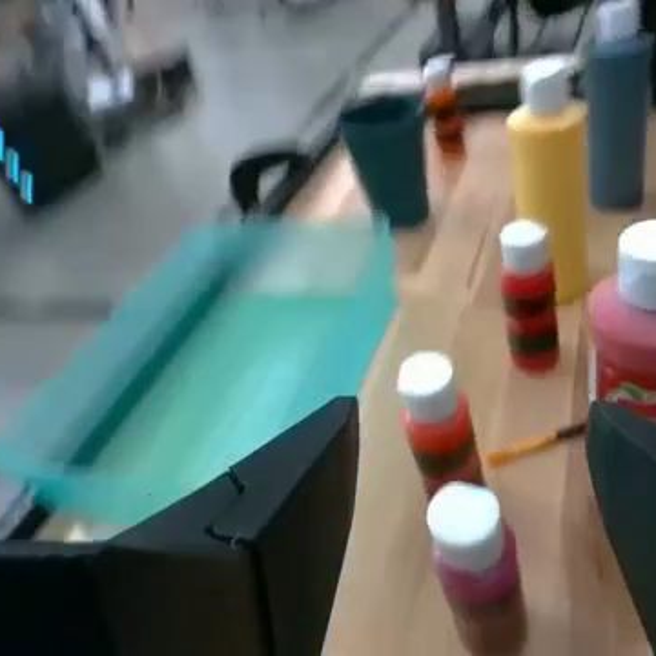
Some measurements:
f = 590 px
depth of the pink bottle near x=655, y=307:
21 cm
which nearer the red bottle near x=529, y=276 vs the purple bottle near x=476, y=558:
the purple bottle
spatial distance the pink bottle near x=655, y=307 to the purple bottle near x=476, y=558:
11 cm
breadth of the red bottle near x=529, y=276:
3 cm
